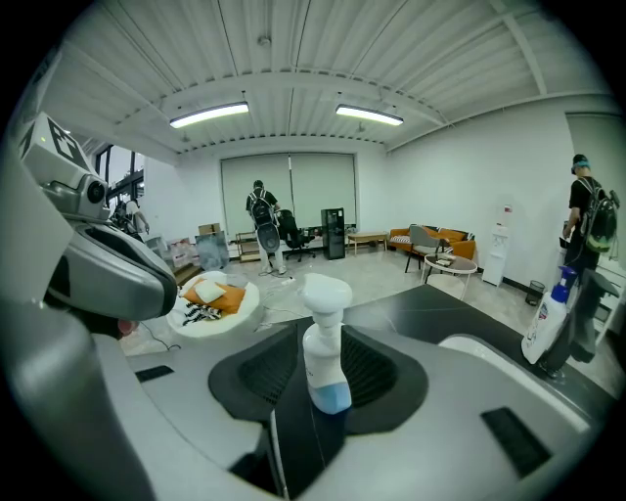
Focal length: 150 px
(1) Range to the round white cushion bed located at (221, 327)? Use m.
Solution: 1.00
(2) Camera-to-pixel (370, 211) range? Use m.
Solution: 3.93
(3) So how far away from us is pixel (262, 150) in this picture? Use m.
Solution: 3.06
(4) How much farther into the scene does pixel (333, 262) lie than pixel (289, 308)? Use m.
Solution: 1.29
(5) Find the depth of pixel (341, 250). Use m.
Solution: 3.15
